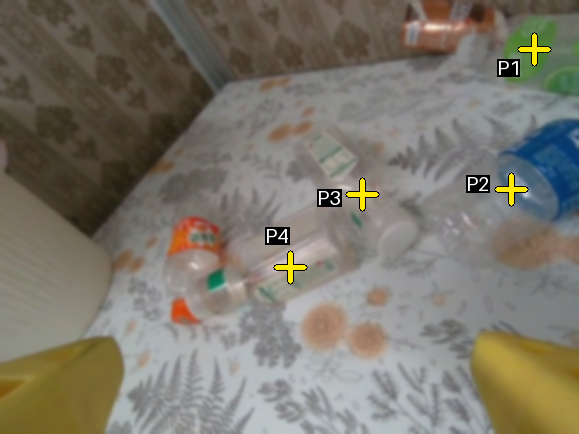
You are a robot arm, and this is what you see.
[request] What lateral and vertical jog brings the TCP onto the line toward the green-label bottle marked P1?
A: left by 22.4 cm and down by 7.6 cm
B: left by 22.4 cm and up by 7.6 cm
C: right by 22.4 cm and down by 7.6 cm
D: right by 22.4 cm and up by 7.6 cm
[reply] D
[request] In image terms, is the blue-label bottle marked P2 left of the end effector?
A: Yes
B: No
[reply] B
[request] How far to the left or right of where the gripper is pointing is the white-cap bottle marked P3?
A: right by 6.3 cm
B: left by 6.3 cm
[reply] A
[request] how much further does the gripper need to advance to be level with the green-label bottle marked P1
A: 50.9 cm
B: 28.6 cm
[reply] B
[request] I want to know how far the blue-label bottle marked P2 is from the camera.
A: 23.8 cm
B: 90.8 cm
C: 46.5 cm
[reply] A
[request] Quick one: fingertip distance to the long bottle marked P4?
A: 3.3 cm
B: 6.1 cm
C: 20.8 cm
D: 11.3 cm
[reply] C
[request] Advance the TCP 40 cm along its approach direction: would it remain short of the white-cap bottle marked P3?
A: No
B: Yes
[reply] A
